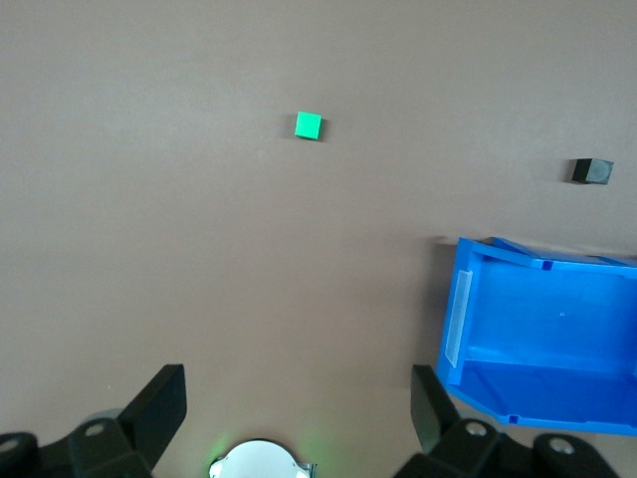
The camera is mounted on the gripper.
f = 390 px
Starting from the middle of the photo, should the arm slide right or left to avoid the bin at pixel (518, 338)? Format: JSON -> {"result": "left"}
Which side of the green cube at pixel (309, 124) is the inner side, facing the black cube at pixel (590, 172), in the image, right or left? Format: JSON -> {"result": "right"}
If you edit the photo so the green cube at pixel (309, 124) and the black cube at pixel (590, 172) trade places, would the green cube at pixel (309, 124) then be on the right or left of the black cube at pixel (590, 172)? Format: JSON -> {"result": "right"}
